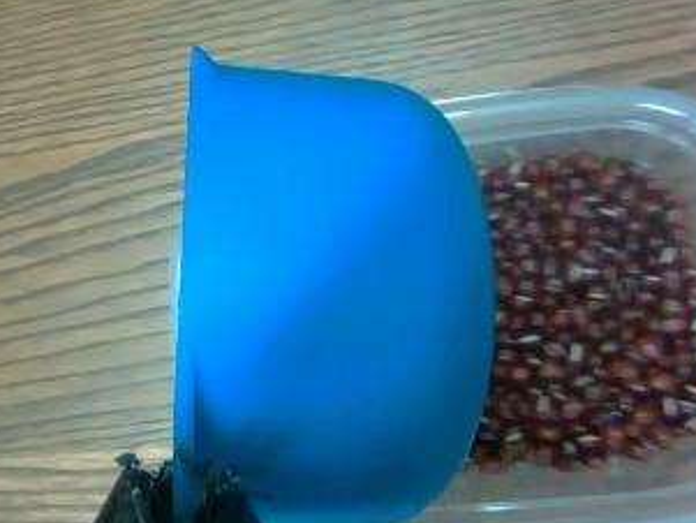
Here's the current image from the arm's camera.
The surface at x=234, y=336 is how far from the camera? 94 mm or so.
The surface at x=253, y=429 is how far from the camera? 96 mm or so.
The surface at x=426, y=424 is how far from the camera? 106 mm or so.
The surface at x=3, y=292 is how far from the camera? 287 mm or so.
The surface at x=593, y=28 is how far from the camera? 282 mm or so.
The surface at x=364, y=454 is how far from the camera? 103 mm or so.
